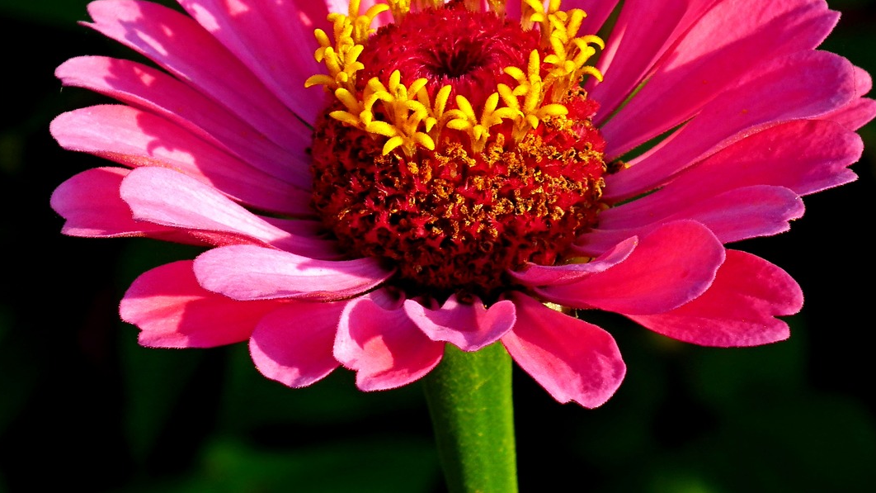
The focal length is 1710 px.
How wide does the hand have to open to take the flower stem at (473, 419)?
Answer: roughly 0.006 m
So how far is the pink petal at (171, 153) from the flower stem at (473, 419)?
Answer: roughly 0.035 m
